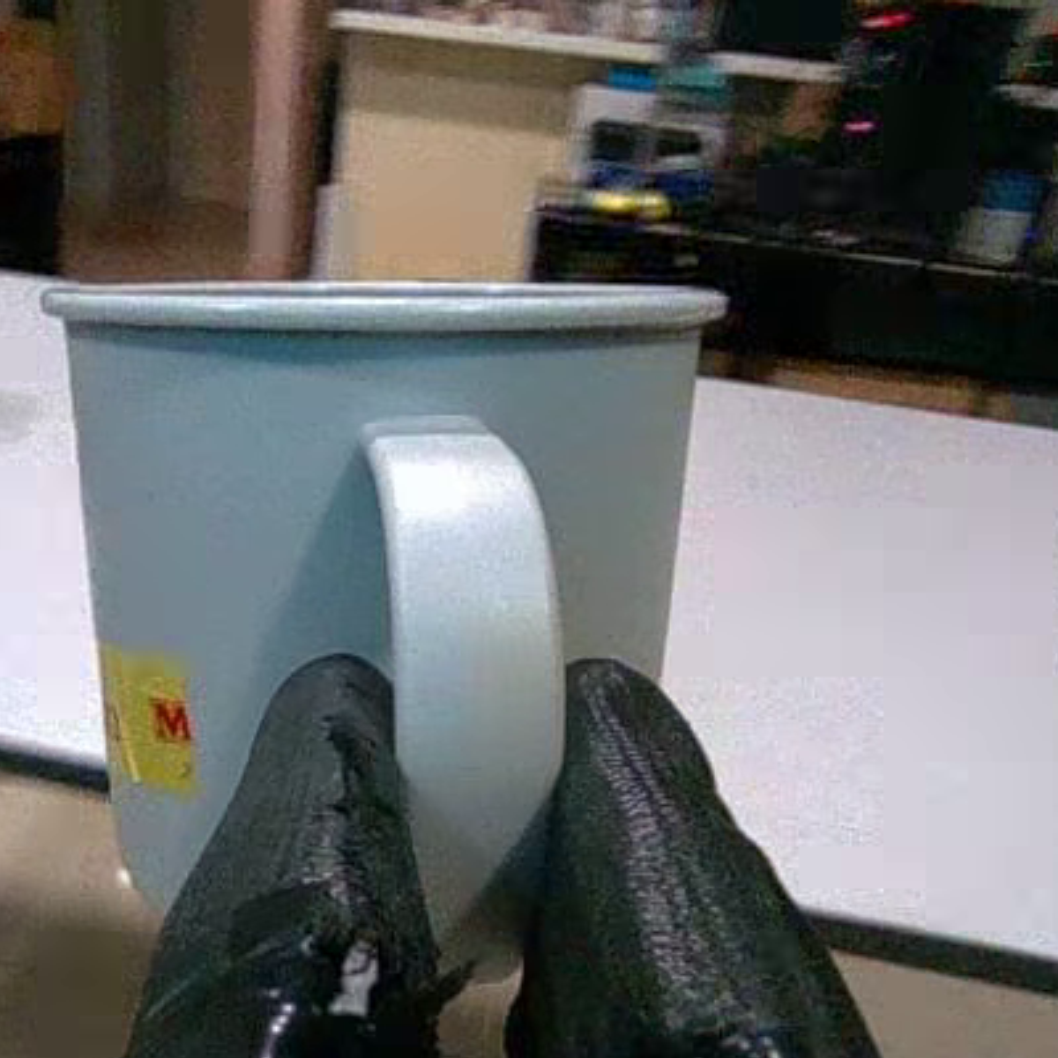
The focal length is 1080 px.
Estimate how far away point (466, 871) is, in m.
0.078
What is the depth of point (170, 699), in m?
0.116
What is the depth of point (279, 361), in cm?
9.7
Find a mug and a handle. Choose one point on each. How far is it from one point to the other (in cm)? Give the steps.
Mug: at (419, 477), depth ≈ 8.0 cm
Handle: at (472, 588), depth ≈ 7.7 cm
Gap in the image plane ≈ 0.9 cm
Depth gap = 8.0 − 7.7 = 0.3 cm
Straight-line distance = √(gap in the image plane² + depth gap²) = √(0.9² + 0.3²) = 0.9 cm
